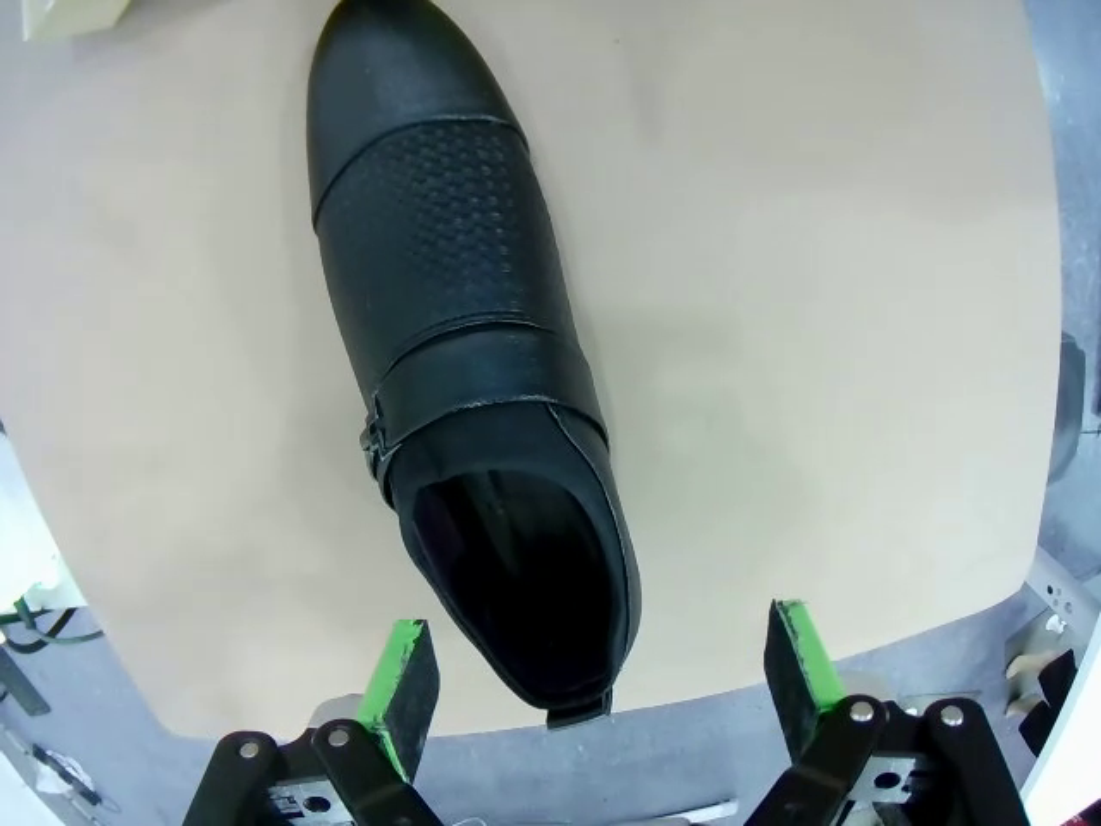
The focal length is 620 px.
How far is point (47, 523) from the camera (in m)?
0.29
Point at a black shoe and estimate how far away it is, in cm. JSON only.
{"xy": [487, 437], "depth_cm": 16.1}
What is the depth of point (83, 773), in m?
1.72
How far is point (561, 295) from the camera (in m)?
0.20
